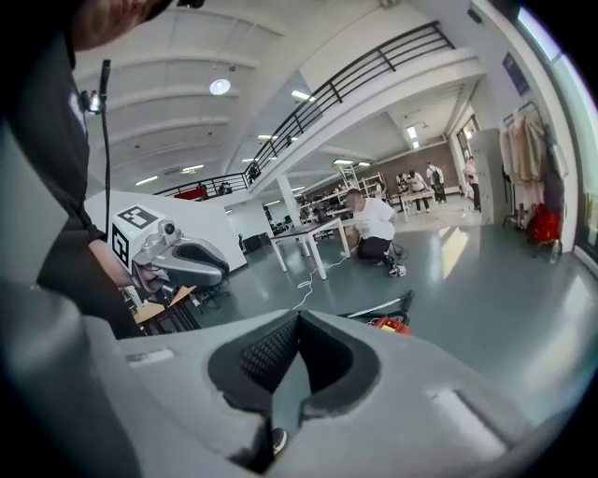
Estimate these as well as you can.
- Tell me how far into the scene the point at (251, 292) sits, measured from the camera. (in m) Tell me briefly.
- Depth: 2.35 m.
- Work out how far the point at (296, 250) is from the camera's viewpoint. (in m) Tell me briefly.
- Somewhere near 4.11 m.
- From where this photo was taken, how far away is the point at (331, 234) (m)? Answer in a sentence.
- I'd say 4.36 m.
